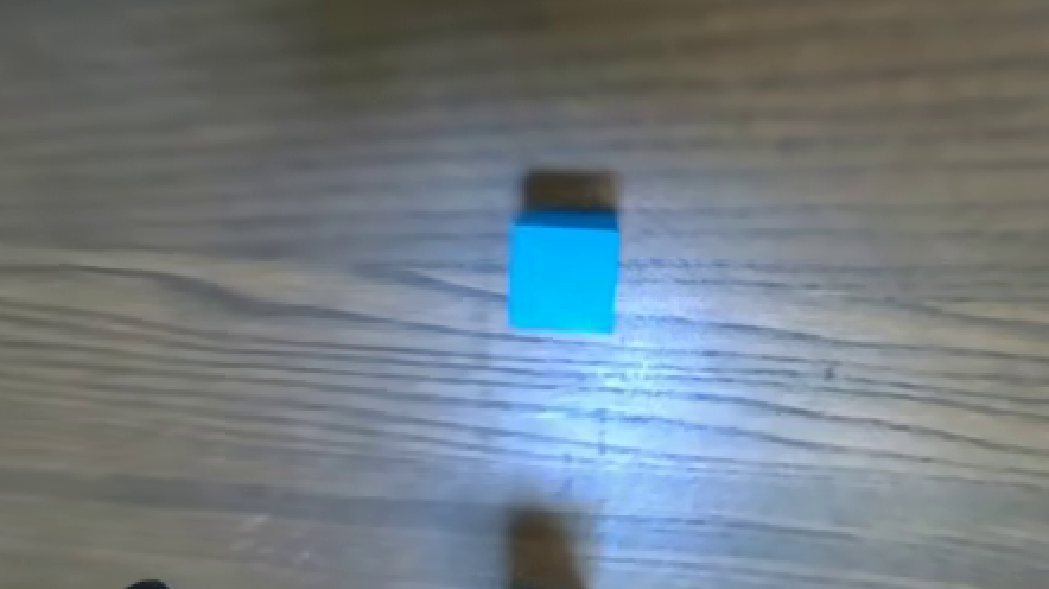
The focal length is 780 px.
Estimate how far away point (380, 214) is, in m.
0.223
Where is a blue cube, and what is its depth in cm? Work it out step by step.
Location: (566, 241)
Opposite edges: (511, 268), (616, 272)
Span in pixels = sqrt((616 - 511)^2 + (272 - 268)^2) = 105 px
Physical span ≈ 2.7 cm
Depth = focal length * physical span / span in pixels = 780 * 2.7 / 105 = 20.1 cm
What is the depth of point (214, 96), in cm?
21.6
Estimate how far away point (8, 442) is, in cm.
25.9
